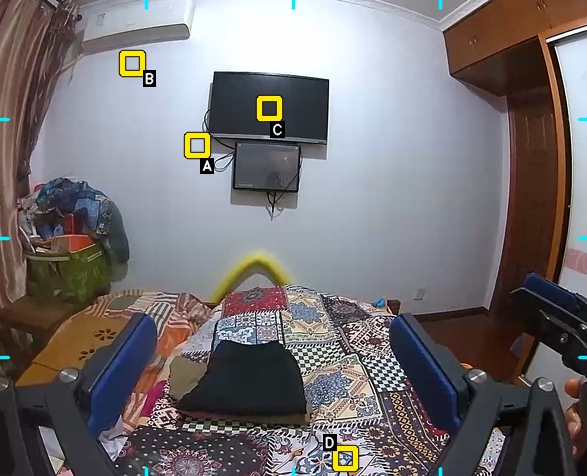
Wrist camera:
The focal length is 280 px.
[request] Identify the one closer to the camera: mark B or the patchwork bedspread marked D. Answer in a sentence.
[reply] The nearer one is the patchwork bedspread marked D.
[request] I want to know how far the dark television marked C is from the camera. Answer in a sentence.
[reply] The dark television marked C sits about 1.58 meters away.
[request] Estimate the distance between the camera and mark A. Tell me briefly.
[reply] About 1.62 meters from the camera.
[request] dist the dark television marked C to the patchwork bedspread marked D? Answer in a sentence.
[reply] My estimate is 1.69 meters.
